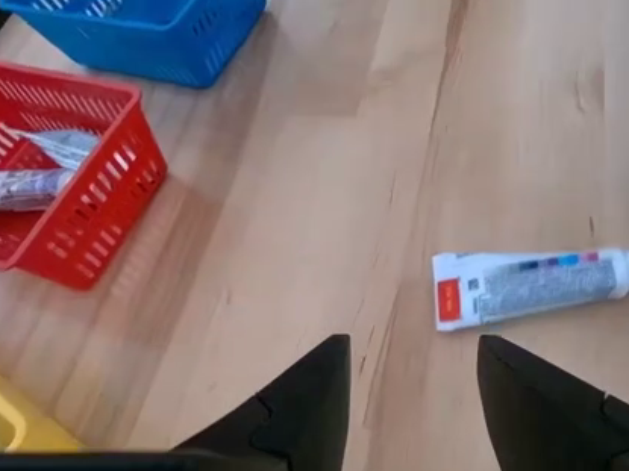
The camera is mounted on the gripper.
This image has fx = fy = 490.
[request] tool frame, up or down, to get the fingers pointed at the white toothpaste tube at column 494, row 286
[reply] Down.
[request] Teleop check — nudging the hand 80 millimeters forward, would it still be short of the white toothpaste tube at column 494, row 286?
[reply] Yes.
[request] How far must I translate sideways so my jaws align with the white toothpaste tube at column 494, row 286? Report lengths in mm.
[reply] 43 millimeters right.
